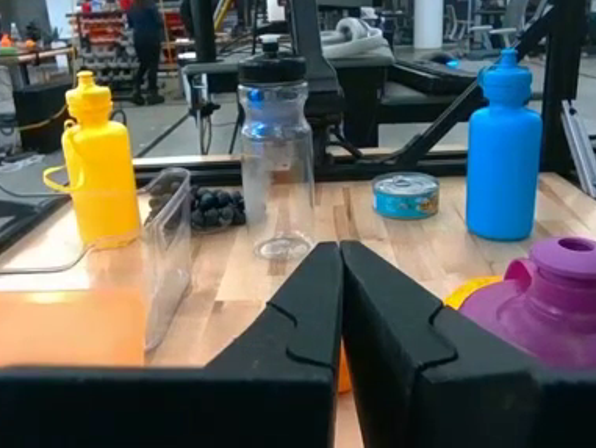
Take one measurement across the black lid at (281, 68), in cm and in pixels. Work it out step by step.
True span ~ 6.2 cm
Edge pixels: (240, 68), (305, 68)
Span in the image = 305 - 240 = 65 px
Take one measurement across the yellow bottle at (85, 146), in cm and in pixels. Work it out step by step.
True span ~ 18.2 cm
Edge pixels: (77, 84), (98, 244)
Span in the image = sqrt((98 - 77)**2 + (244 - 84)**2) = 161 px
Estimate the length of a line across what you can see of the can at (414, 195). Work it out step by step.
True span ~ 7.7 cm
Edge pixels: (374, 195), (438, 195)
Span in the image = 438 - 374 = 64 px
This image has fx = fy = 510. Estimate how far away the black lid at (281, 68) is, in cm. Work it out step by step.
Depth = focal length * true span / span in the image = 510 * 6.2 / 65 = 48.6 cm
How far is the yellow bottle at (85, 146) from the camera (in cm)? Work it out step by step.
Depth = focal length * true span / span in the image = 510 * 18.2 / 161 = 57.7 cm
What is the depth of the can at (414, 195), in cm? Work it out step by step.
Depth = focal length * true span / span in the image = 510 * 7.7 / 64 = 61.4 cm
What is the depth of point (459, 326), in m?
0.07
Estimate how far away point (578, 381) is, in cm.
3.5
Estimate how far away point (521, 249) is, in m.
0.53
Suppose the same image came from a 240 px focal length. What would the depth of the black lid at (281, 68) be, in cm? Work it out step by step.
Depth = focal length * true span / span in the image = 240 * 6.2 / 65 = 22.9 cm
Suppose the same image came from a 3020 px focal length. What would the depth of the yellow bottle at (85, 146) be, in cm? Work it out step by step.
Depth = focal length * true span / span in the image = 3020 * 18.2 / 161 = 341.4 cm
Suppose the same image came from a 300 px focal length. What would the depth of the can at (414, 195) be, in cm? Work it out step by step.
Depth = focal length * true span / span in the image = 300 * 7.7 / 64 = 36.1 cm
